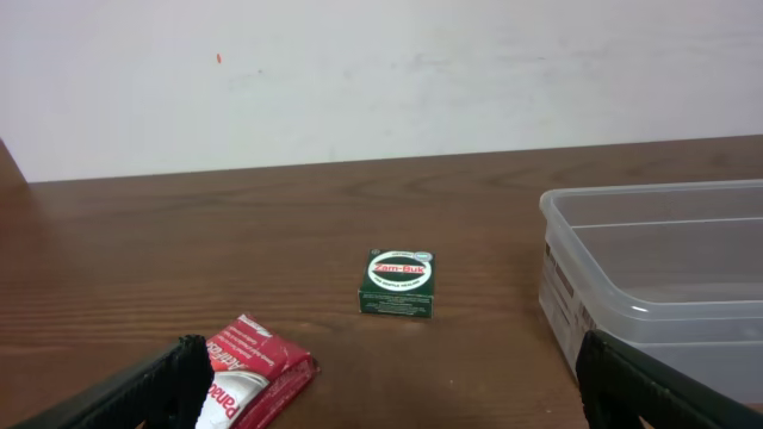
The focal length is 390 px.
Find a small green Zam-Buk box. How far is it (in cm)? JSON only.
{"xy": [396, 292], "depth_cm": 32.0}
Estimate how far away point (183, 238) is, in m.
0.45
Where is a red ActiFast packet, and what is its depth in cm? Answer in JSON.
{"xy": [266, 368], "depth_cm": 24.8}
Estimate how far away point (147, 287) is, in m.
0.38
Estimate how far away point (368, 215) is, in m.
0.48
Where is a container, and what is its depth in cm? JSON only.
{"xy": [652, 263], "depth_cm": 34.5}
